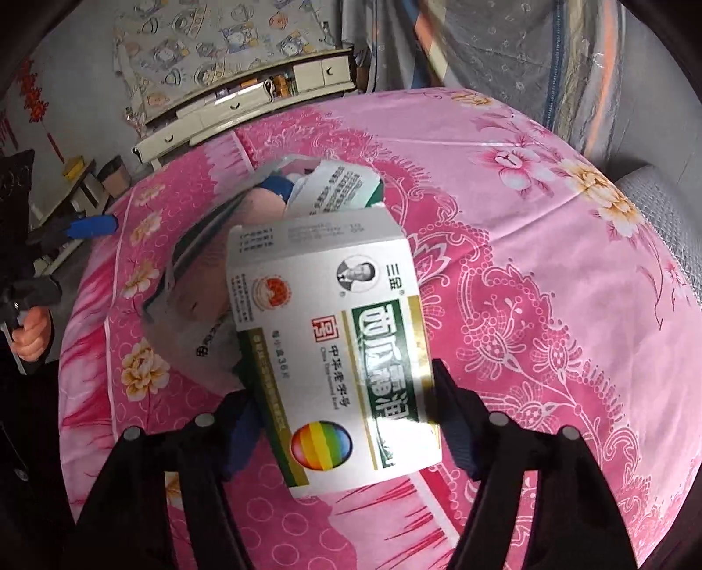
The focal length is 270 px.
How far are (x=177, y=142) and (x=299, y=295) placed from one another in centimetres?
232.5

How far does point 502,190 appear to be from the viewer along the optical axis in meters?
0.20

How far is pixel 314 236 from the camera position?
0.10m

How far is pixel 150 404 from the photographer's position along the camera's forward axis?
0.13 metres

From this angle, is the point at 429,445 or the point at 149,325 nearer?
the point at 429,445

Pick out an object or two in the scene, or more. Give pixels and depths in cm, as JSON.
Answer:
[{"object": "cream low cabinet", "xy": [245, 100], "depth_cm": 156.8}, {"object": "pink floral bedspread", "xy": [548, 272], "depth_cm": 15.3}, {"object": "white cardboard medicine box", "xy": [333, 351], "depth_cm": 8.7}]

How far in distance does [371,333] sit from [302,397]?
0.104 ft

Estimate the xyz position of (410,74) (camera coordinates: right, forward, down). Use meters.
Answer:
(0.371, 1.237, -1.413)

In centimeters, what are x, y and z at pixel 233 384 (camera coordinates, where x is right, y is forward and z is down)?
(-5.1, 10.5, 3.7)

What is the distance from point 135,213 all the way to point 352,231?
326 mm

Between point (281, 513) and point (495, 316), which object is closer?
point (281, 513)

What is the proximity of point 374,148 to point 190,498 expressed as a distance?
287mm

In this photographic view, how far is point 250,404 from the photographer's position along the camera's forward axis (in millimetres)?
87

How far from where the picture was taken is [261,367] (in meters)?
0.08

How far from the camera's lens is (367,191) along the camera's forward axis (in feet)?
0.49

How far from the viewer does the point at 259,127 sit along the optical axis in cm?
31.4

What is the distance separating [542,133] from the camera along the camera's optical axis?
10.16 inches

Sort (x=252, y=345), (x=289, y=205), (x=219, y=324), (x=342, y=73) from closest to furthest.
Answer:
(x=252, y=345)
(x=219, y=324)
(x=289, y=205)
(x=342, y=73)
